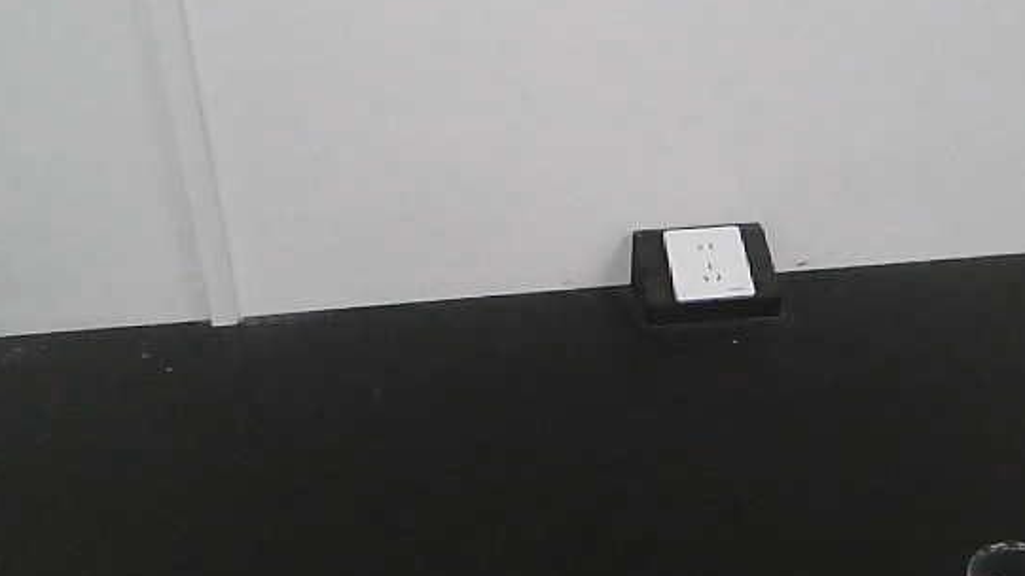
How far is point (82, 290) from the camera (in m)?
0.956
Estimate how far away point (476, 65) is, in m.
0.923
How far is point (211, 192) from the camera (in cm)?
93.2
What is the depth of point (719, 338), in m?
0.972
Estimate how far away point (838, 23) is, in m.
0.967
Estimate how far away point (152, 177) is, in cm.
92.8
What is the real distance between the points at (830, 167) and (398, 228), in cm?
47.5
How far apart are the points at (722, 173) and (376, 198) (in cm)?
37.0
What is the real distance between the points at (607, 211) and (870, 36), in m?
0.333
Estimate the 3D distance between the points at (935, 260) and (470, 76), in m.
0.592
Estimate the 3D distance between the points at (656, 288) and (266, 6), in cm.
47.4
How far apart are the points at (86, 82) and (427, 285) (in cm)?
38.2
